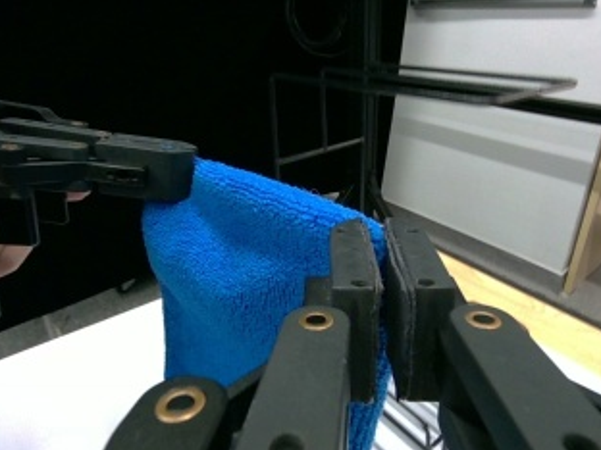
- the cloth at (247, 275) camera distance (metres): 0.16
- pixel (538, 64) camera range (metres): 1.20
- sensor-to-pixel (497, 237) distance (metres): 1.51
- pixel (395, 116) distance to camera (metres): 1.73
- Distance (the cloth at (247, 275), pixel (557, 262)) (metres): 1.50
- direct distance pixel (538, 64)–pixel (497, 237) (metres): 0.62
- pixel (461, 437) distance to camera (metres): 0.07
